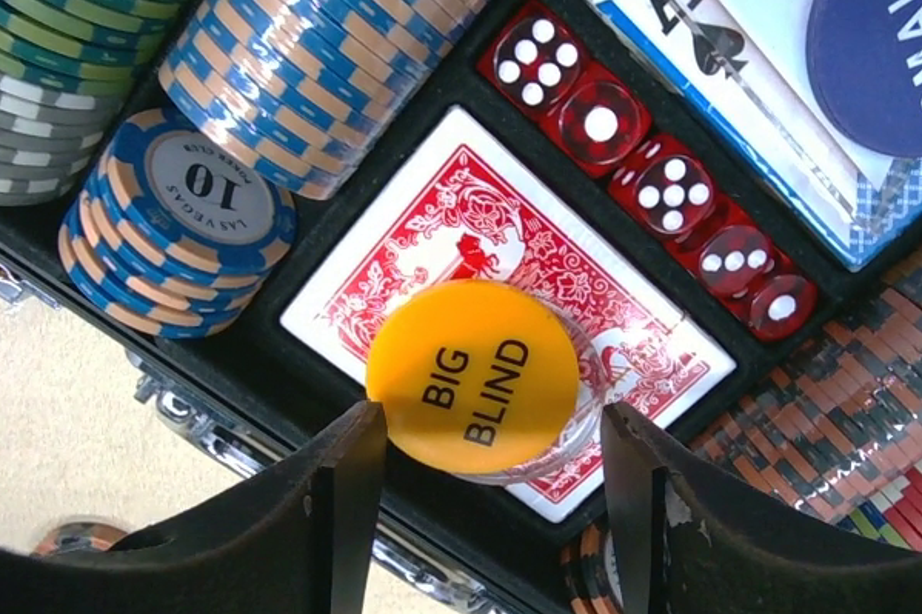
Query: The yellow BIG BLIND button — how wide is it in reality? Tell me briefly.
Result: It's about 4.8 cm across.
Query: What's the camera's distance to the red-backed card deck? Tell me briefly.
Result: Roughly 14.6 cm.
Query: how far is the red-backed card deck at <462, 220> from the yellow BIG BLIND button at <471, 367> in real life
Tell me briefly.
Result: Estimated: 3.2 cm.
